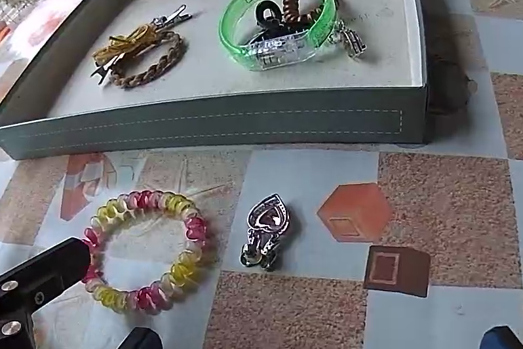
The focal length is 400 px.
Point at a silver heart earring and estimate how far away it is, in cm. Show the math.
Position in the image: (265, 232)
Endpoints: (260, 267), (275, 194)
Size in pixels = sqrt((275 - 260)^2 + (267 - 194)^2) = 75 px
Real size: about 3.3 cm
Depth = focal length * real size / size in pixels = 400 * 3.3 / 75 = 17.6 cm
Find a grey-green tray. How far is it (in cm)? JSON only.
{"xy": [212, 127], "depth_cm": 19.5}
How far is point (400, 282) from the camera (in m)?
0.158
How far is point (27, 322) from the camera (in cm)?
10.8
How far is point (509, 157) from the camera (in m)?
0.180
